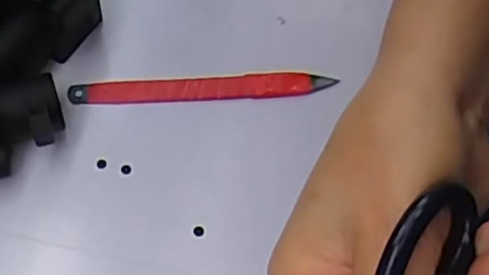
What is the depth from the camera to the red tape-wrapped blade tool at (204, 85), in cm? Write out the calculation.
Opposite edges: (68, 97), (339, 81)
Physical size parallel to the image plane ≈ 14.6 cm
Size in pixels = √((339 - 68)² + (97 - 81)²) = 271 px
Focal length ≈ 660 px
Depth = focal length · physical size / size in pixels = 660 · 14.6 / 271 = 35.6 cm
